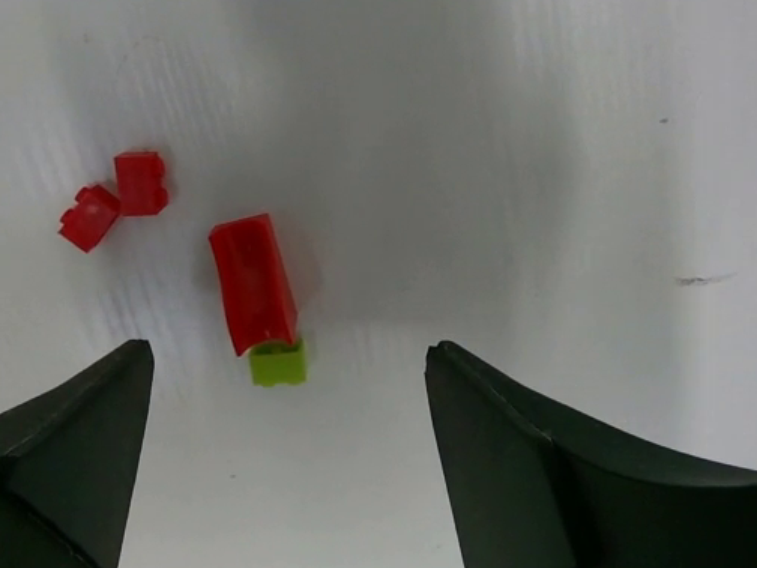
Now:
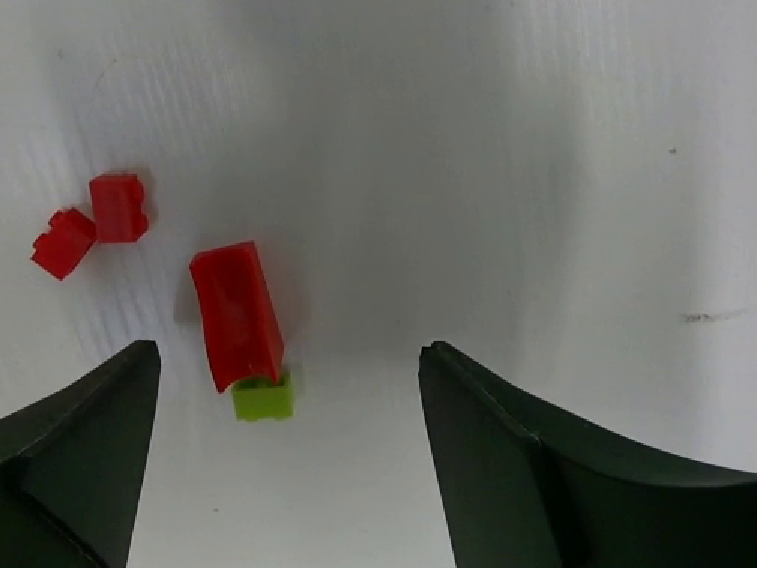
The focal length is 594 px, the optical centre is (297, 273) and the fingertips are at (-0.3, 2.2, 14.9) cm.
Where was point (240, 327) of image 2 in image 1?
[256, 296]
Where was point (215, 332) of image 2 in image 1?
[233, 300]
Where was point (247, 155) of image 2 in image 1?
[261, 132]
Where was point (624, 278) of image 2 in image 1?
[618, 244]
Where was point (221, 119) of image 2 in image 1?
[238, 101]
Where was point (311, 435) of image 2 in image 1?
[325, 398]
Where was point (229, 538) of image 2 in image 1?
[241, 502]
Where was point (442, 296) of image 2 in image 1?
[444, 264]
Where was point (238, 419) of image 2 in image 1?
[254, 384]
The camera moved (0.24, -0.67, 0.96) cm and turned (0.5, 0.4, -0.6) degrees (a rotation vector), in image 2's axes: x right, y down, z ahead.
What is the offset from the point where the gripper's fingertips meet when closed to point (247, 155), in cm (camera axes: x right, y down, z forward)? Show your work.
In image 1: (261, 132)
Lens distortion: small
Without the rotation = (261, 132) rotated by (-0.5, -0.4, 0.6) degrees = (258, 137)
Parallax in y = 137 − 155 = -18 px
Pixels from centre = 137 − 273 = -136 px
Depth = (focal length × move down − pixels from centre × move ahead) ÷ parallax = (594 × (-0.67) − (-136) × 0.96) ÷ (-18) = (-397.98 − (-130.56)) ÷ (-18) = -267.42 ÷ (-18) = 14.9 cm
Right of the camera = (x − centre x) × depth ÷ focal length = (247 − 297) × 14.9 ÷ 594 = -1.3 cm
Down from the camera = (y − centre y) × depth ÷ focal length = (155 − 273) × 14.9 ÷ 594 = -3.0 cm
Offset = (right, down, depth) − fingertips = (-1.3, -3.0, 14.9) − (-0.3, 2.2, 14.9) = (-1.0, -5.2, 0.0) cm
Would closing now pinch that exact spot? no
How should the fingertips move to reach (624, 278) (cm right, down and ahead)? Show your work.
In image 1: (618, 244)
Lens distortion: small
Without the rotation = (618, 244) rotated by (-0.5, -0.4, 0.6) degrees = (613, 253)
Parallax in y = 253 − 278 = -25 px
Pixels from centre = 253 − 273 = -20 px
Depth = (focal length × move down − pixels from centre × move ahead) ÷ parallax = (594 × (-0.67) − (-20) × 0.96) ÷ (-25) = (-397.98 − (-19.2)) ÷ (-25) = -378.78 ÷ (-25) = 15.2 cm
Right of the camera = (x − centre x) × depth ÷ focal length = (624 − 297) × 15.2 ÷ 594 = 8.4 cm
Down from the camera = (y − centre y) × depth ÷ focal length = (278 − 273) × 15.2 ÷ 594 = 0.1 cm
Offset = (right, down, depth) − fingertips = (8.4, 0.1, 15.2) − (-0.3, 2.2, 14.9) = (8.7, -2.1, 0.3) cm
Would closing now pinch that exact spot? no
